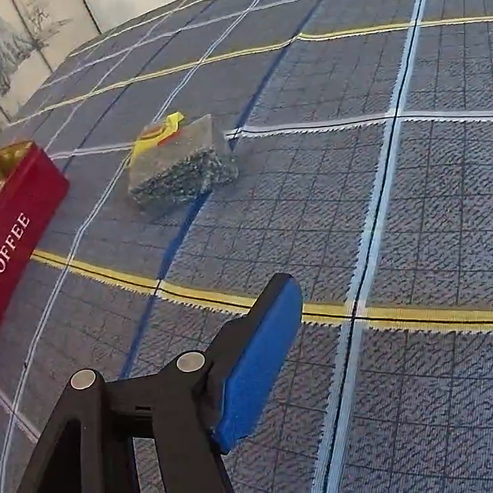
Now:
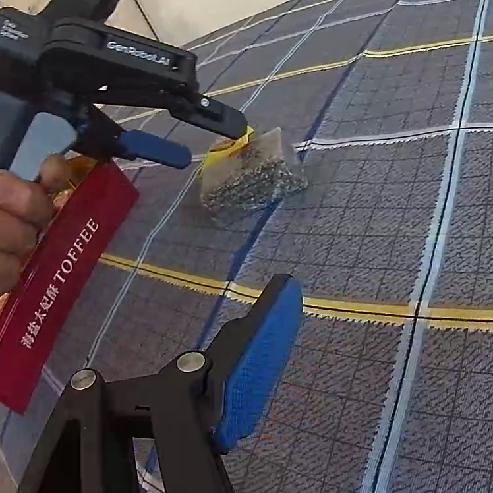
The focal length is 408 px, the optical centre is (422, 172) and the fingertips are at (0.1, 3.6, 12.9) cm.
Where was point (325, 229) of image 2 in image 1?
[257, 223]
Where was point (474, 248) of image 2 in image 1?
[412, 243]
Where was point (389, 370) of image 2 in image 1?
[328, 374]
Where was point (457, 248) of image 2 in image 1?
[394, 243]
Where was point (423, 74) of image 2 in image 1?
[359, 59]
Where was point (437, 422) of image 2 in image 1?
[383, 428]
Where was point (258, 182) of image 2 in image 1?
[187, 173]
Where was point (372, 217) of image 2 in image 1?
[304, 210]
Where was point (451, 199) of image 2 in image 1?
[387, 191]
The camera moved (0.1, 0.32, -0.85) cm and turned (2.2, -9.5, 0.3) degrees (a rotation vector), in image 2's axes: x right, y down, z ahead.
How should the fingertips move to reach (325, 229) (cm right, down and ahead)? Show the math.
Match in image 1: (257, 223)
Lens distortion: too large to triangulate
Depth by eye ≈ 20.0 cm
Right of the camera ≈ -4.9 cm
Down from the camera ≈ 2.9 cm
Offset = (right, down, depth) − fingertips = (-4.9, 2.9, 20.0) − (0.1, 3.6, 12.9) = (-5.0, -0.7, 7.1) cm
Between the fingers? no
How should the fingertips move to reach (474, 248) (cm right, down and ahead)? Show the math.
Match in image 1: (412, 243)
Lens distortion: small
With the camera's turn undone = (412, 243) rotated by (-2.2, 9.5, -0.3) degrees = (481, 260)
Parallax in y = 260 − 248 = 12 px
Pixels from centre = 260 − 172 = 88 px
Depth = (focal length × move down − pixels from centre × move ahead) / parallax = (408 × 0.32 − 88 × (-0.85)) / 12 = (130.56 − (-74.8)) / 12 = 205.36 / 12 = 17.1 cm
Right of the camera = (x − centre x) × depth / focal length = (474 − 422) × 17.1 / 408 = 2.2 cm
Down from the camera = (y − centre y) × depth / focal length = (248 − 172) × 17.1 / 408 = 3.2 cm
Offset = (right, down, depth) − fingertips = (2.2, 3.2, 17.1) − (0.1, 3.6, 12.9) = (2.1, -0.4, 4.2) cm
Between the fingers? no
